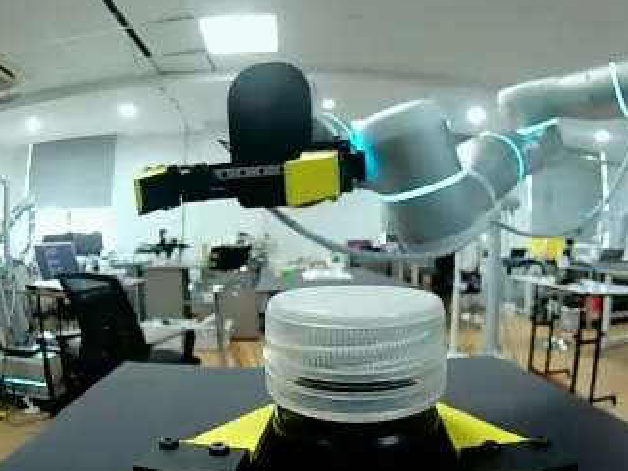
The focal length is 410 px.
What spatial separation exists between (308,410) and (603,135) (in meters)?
5.702

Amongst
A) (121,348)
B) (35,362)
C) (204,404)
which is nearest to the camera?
(204,404)

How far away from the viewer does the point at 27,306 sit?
2.133m

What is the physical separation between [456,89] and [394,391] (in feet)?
13.089

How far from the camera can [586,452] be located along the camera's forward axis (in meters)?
0.304

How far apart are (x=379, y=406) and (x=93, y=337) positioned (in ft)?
6.522

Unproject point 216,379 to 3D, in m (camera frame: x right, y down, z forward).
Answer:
(-0.155, 0.222, 0.595)

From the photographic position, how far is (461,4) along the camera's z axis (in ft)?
7.292

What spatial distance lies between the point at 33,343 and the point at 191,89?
2524 millimetres

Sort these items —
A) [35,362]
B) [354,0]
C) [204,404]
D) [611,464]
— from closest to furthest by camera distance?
[611,464] < [204,404] < [35,362] < [354,0]

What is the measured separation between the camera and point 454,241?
465 millimetres

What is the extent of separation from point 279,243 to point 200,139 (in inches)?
61.43

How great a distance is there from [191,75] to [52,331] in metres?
2.356

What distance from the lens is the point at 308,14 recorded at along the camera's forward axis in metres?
2.474

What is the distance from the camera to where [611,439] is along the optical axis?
1.039ft

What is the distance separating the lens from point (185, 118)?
430.5 centimetres

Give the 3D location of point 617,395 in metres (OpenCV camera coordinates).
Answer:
(2.327, 1.229, 2.328)

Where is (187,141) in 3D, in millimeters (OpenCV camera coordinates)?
(-1524, -1126, 4633)

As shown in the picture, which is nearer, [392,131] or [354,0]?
[392,131]

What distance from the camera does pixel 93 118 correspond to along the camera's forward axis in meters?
3.958

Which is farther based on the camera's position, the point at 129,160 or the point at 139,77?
the point at 129,160

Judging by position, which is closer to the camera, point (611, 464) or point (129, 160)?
point (611, 464)

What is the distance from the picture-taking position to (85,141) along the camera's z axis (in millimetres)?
4651
